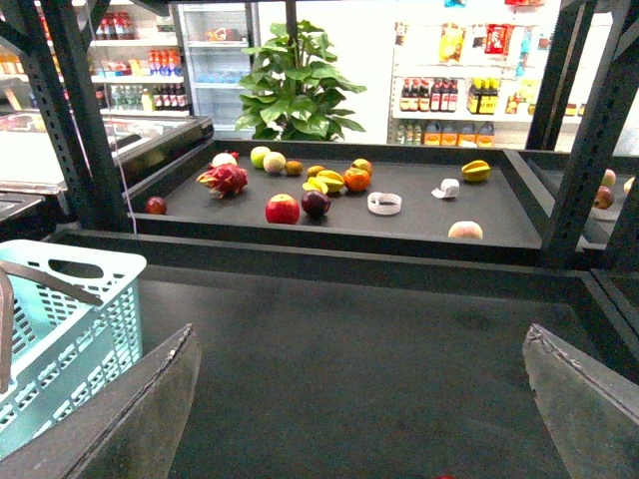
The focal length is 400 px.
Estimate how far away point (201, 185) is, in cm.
135.7
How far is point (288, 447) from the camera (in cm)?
54.4
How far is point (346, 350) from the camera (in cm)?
69.2
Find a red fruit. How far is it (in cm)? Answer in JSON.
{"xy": [227, 179], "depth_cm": 125.5}
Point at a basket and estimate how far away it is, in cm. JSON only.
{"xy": [74, 346], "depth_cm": 48.1}
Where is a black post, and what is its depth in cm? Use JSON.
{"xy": [67, 59], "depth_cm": 80.3}
